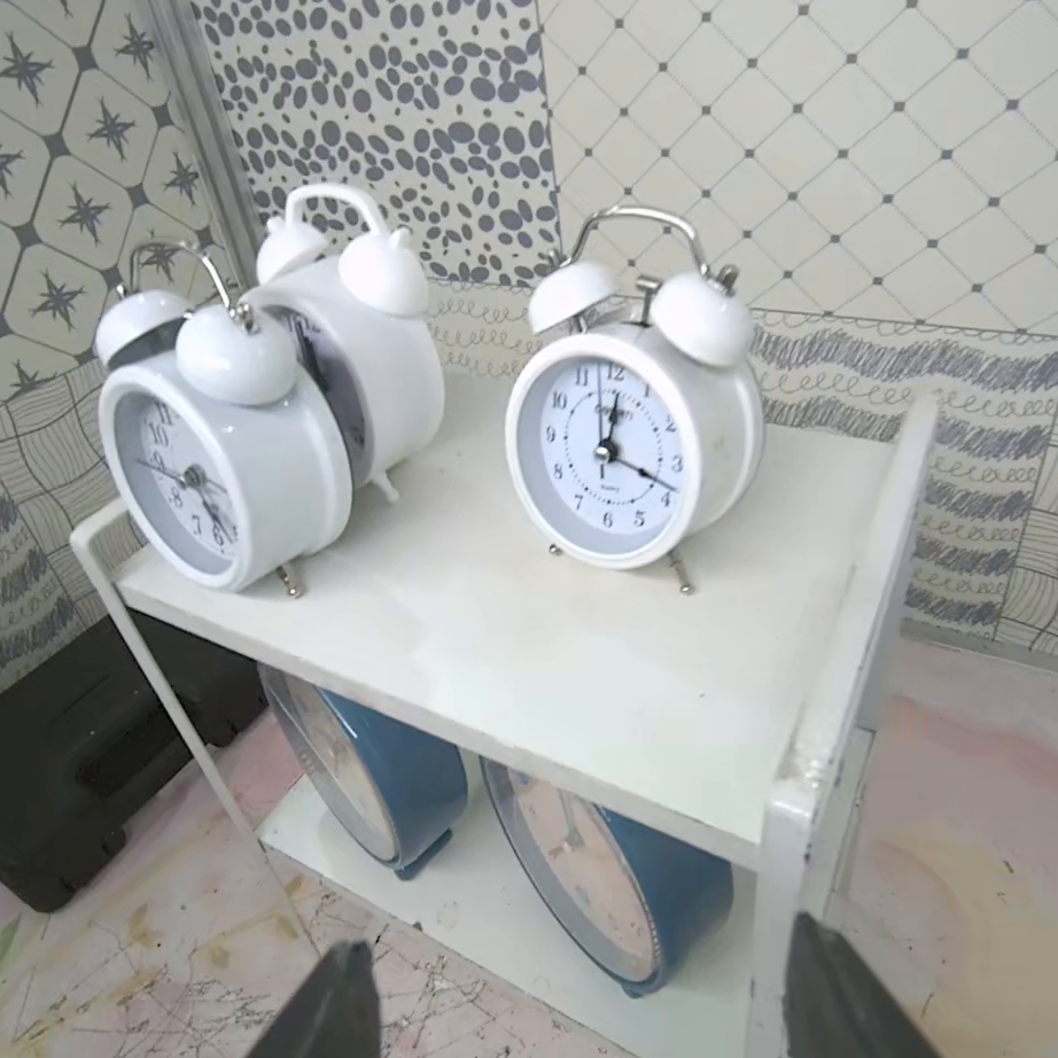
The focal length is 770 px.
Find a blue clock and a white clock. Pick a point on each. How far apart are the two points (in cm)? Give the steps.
Blue clock: at (384, 773), depth ≈ 32.8 cm
White clock: at (637, 405), depth ≈ 24.3 cm
Offset across the image ≈ 16.6 cm
Depth offset = 32.8 - 24.3 = 8.5 cm
Distance = sqrt(offset across the image^2 + depth offset^2) = sqrt(16.6^2 + 8.5^2) = 18.6 cm
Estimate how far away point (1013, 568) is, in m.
0.657
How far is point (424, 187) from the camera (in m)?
0.727
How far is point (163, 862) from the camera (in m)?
0.602
